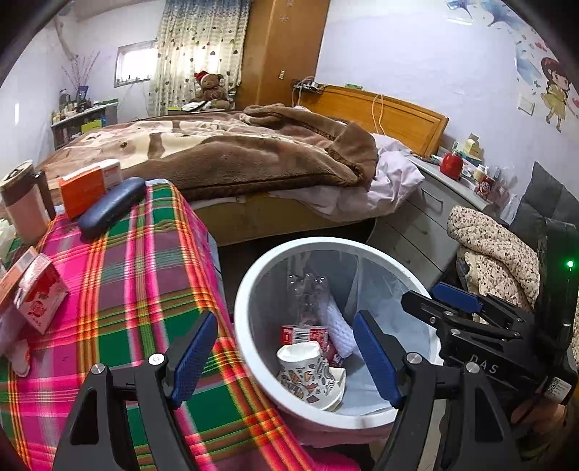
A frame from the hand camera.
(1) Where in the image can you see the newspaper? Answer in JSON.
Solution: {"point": null}
(2) Does the photo show a plaid-covered table? Answer in JSON.
Solution: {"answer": true}
(3) So how far away from us is the spot at [338, 388] in this picture, in cm? Answer in JSON.
Solution: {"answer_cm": 22.8}
(4) Is the spot at [348, 81] more remote from the camera than the spot at [430, 138]? Answer in JSON.
Solution: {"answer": true}
(5) I'd like to know the distance between the bed at [231, 159] and the spot at [199, 271]. Measure in cm. Answer in JSON.
Solution: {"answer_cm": 45.4}
